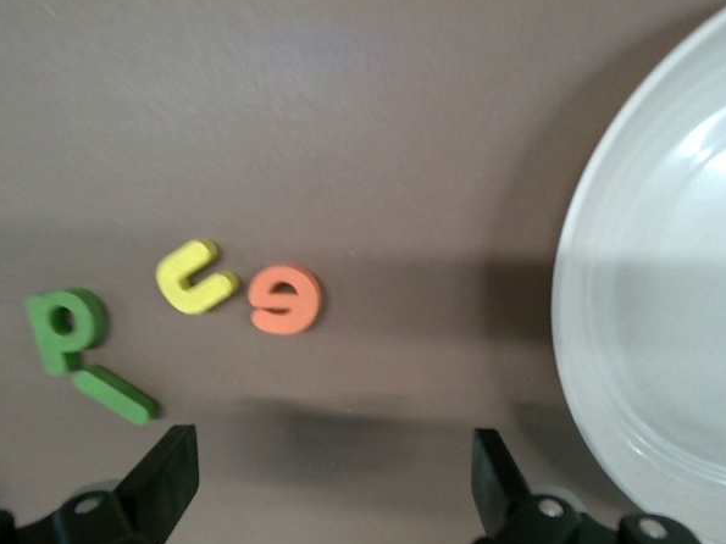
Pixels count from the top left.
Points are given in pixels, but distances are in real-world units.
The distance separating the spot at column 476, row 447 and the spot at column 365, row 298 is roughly 7 centimetres.
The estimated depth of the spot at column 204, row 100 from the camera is 17 centimetres.
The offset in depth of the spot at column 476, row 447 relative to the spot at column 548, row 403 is -4 centimetres.
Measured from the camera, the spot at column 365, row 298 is 18 centimetres away.
